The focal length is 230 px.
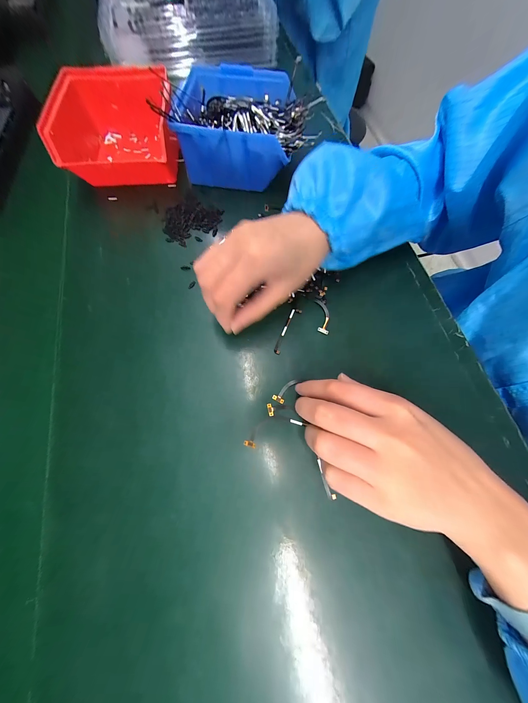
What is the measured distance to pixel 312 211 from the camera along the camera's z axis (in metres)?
0.18

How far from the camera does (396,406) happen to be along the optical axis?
0.456ft

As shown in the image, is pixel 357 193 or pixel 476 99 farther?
pixel 476 99

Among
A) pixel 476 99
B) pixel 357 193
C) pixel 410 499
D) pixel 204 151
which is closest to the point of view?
pixel 410 499

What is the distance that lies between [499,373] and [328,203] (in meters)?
0.23

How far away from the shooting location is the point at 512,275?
19.2 centimetres

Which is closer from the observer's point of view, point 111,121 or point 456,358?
point 456,358

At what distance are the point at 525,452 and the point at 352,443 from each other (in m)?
0.18

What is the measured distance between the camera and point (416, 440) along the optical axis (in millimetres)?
128

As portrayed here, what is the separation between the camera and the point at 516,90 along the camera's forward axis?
0.19 metres

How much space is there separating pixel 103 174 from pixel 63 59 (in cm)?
45.0

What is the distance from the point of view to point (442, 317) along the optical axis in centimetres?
23.4

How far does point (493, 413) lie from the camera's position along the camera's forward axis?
201 millimetres

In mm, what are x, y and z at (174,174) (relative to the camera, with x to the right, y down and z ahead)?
(-117, -233, 297)

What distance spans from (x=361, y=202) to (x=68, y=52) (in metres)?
0.70

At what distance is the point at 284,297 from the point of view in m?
0.19

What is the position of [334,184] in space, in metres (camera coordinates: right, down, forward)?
(0.055, -0.131, 0.177)

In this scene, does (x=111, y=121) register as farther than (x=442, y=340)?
Yes

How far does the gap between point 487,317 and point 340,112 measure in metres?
0.88

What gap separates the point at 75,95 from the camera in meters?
0.29

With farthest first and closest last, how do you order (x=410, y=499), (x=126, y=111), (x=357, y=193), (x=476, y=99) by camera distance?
(x=126, y=111), (x=476, y=99), (x=357, y=193), (x=410, y=499)

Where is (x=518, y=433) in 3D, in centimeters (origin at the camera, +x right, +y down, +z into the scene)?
(21.8, 7.0, 19.4)

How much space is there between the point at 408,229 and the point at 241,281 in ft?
0.56
